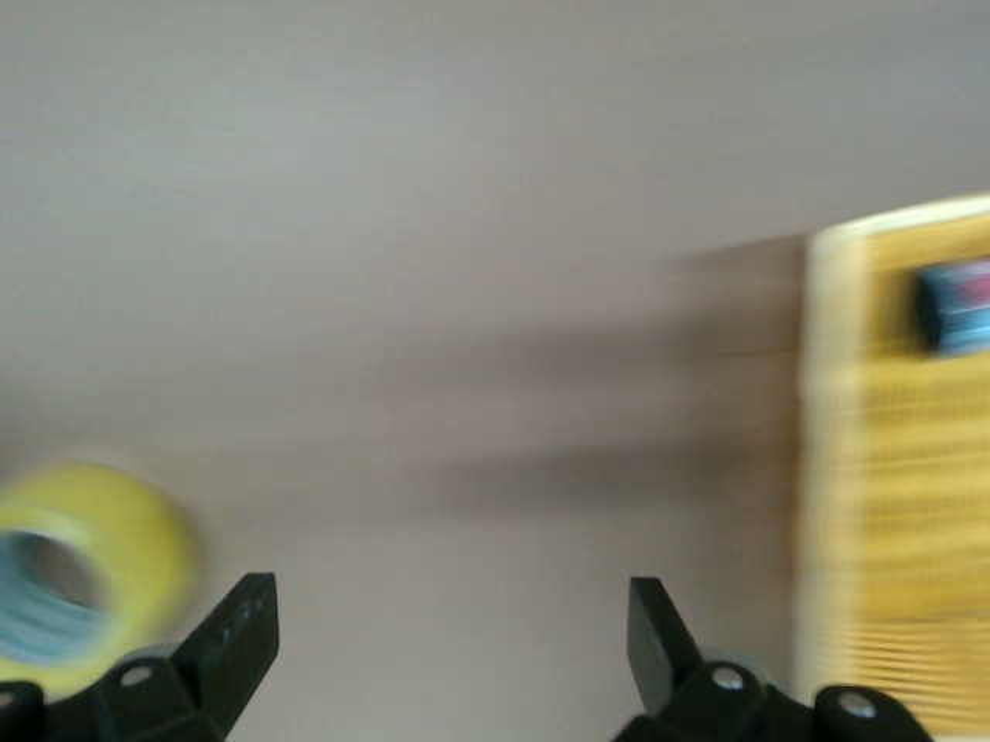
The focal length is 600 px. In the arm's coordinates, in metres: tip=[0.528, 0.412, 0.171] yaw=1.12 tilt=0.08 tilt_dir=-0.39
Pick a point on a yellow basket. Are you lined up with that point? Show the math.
Yellow basket: pixel (894, 467)
Going straight down, the gripper lands at: (474, 421)
Gap right in the picture ≈ 0.235 m
Gap up in the picture ≈ -0.029 m
Picture right, in the arm's axes = (cos(yaw), sin(yaw)) = (cos(1.12), sin(1.12)) = (0.436, 0.900)
Picture up, in the arm's axes = (-sin(yaw), cos(yaw)) = (-0.900, 0.436)
Move = gap right × picture right + gap up × picture up = 0.235 × (0.436, 0.900) + (-0.029) × (-0.900, 0.436) = (0.129, 0.199) m
Goal = tip + move = (0.528, 0.412) + (0.129, 0.199) = (0.657, 0.611) m
Length of the move = √(0.129² + 0.199²) = 0.237 m
Lined up (within 0.02 m)? 0.237 ≥ 0.02, so no
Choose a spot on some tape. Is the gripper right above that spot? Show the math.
Tape: pixel (112, 521)
Going straight down, the gripper lands at: (474, 421)
Gap right in the picture ≈ -0.186 m
Gap up in the picture ≈ -0.042 m
Picture right, in the arm's axes = (cos(yaw), sin(yaw)) = (cos(1.12), sin(1.12)) = (0.436, 0.900)
Picture up, in the arm's axes = (-sin(yaw), cos(yaw)) = (-0.900, 0.436)
Move = gap right × picture right + gap up × picture up = -0.186 × (0.436, 0.900) + (-0.042) × (-0.900, 0.436) = (-0.043, -0.186) m
Goal = tip + move = (0.528, 0.412) + (-0.043, -0.186) = (0.485, 0.226) m
Length of the move = √((-0.043)² + (-0.186)²) = 0.191 m
Lined up (within 0.02 m)? 0.191 ≥ 0.02, so no
